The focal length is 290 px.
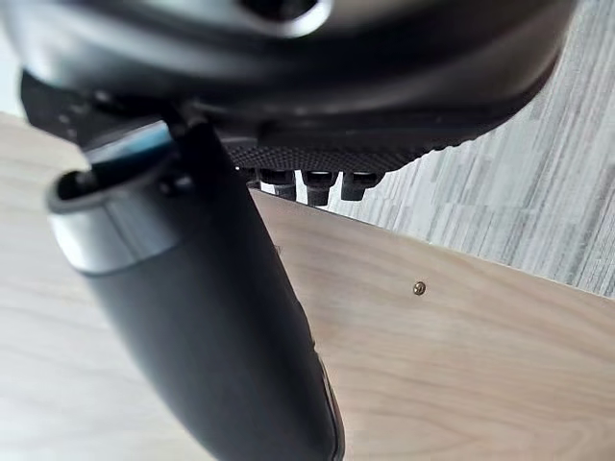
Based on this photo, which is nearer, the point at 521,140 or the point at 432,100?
the point at 432,100

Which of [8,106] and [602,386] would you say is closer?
[8,106]

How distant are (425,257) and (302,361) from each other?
0.367 feet

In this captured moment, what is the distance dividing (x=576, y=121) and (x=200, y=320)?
95.5 cm

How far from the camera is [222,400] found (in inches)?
2.50

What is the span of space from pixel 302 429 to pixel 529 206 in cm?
89.7

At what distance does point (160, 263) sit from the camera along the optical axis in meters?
0.05

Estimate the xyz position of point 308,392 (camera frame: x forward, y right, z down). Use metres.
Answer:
(0.075, -0.001, 0.042)

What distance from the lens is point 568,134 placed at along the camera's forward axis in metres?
0.70

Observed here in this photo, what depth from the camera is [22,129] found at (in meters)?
0.11

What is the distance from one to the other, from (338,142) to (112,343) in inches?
5.37

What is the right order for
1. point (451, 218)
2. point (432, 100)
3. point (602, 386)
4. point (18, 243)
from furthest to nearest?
point (451, 218)
point (602, 386)
point (18, 243)
point (432, 100)

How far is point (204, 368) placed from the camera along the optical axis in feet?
0.20

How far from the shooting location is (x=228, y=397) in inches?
2.51

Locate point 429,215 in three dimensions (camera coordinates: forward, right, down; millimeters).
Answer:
(1052, 419, -59)

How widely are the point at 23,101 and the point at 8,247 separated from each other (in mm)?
106

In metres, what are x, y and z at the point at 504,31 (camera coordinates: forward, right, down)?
(0.045, 0.030, -0.031)

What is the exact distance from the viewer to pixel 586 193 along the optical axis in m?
0.67

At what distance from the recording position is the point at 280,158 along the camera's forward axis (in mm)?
73

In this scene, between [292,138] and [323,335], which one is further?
[323,335]

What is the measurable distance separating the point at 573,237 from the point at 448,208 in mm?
356

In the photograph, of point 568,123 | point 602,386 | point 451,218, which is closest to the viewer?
point 602,386

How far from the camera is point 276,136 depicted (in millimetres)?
60
